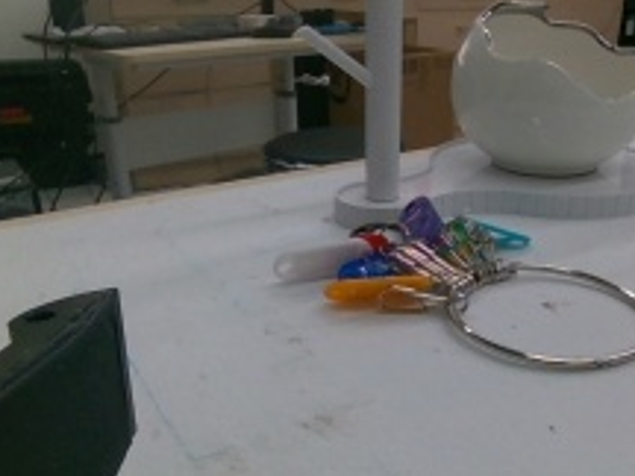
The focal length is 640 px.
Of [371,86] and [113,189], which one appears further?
[113,189]

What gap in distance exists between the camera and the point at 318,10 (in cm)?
197.3

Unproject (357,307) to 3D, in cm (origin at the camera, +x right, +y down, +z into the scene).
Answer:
(1.8, 3.1, 28.5)

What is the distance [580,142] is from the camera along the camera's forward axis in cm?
38.9

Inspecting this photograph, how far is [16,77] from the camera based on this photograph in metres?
2.522

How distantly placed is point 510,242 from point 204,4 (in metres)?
2.276

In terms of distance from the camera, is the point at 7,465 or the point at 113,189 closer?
the point at 7,465

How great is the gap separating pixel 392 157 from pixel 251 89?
1.898 m

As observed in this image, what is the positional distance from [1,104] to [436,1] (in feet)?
5.424

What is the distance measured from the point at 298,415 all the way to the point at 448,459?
0.173ft

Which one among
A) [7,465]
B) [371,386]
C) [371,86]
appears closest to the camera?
[7,465]

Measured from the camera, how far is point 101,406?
0.083 m

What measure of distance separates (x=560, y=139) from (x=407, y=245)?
0.498 feet

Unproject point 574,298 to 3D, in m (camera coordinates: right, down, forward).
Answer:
(0.119, 0.028, 0.284)

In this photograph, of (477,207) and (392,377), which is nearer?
(392,377)

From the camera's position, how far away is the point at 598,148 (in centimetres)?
39.3

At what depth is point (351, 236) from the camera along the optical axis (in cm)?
35.6

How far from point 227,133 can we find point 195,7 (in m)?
0.664

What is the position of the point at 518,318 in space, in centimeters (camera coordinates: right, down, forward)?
(8.7, 3.5, 26.8)

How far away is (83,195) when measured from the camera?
2.405m

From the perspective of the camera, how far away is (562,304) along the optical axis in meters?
0.281

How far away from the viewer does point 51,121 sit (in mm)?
2609

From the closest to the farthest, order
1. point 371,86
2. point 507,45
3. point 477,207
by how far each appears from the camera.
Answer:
point 371,86 → point 477,207 → point 507,45
